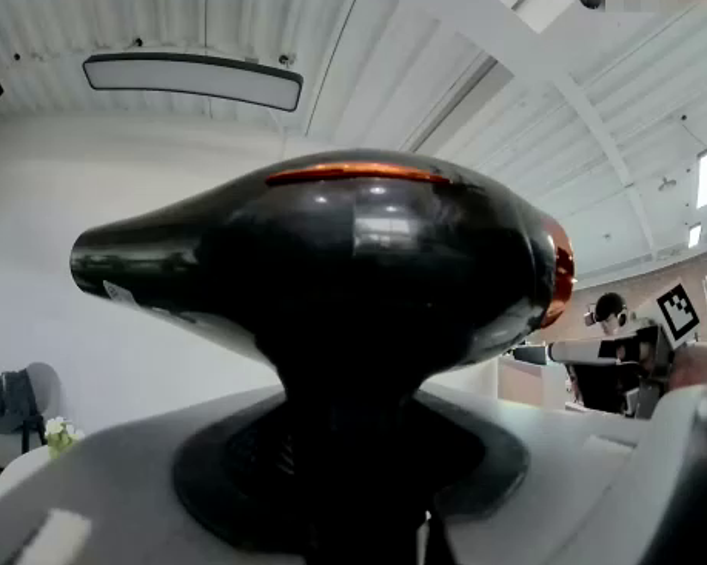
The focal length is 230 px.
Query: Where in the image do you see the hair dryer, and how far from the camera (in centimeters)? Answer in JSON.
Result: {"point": [327, 267], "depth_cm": 6.1}
